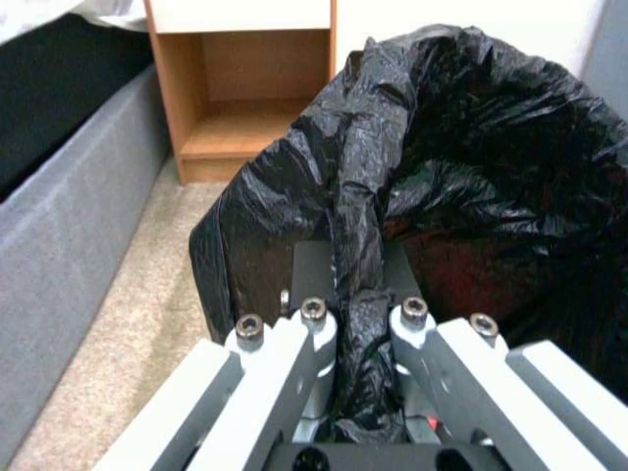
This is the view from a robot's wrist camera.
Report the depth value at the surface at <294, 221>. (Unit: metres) ~0.139 metres.
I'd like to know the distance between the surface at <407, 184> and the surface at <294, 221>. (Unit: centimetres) ~7.6 centimetres.
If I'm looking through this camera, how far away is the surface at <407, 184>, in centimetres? ~18.0 centimetres.
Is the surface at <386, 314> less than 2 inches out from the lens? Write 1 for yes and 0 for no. 0
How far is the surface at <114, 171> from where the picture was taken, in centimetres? ~61.3 centimetres.
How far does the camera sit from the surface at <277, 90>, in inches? ~40.5 inches.
